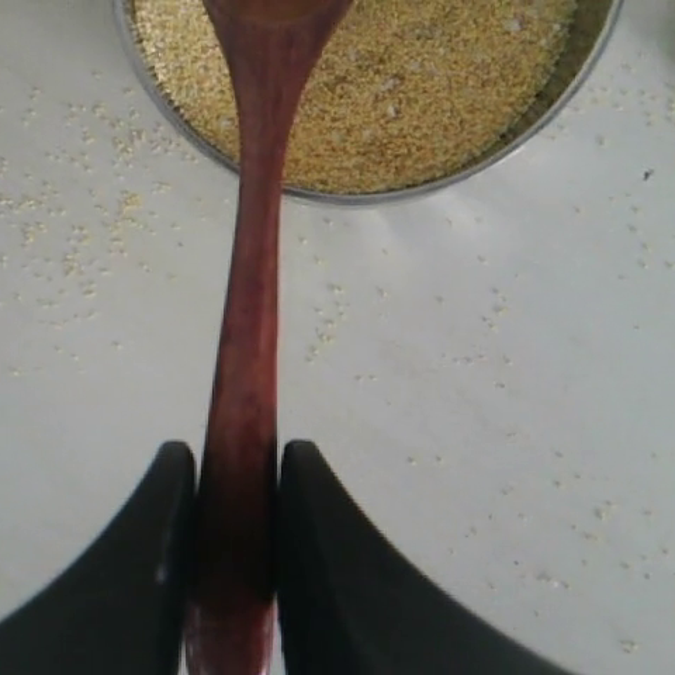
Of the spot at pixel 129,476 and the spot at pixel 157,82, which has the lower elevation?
the spot at pixel 129,476
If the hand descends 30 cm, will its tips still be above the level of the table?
no
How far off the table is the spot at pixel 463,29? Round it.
4 cm
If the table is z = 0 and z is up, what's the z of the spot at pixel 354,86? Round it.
4 cm
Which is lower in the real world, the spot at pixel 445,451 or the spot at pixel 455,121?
the spot at pixel 445,451
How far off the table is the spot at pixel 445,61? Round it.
4 cm
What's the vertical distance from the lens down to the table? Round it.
26 cm
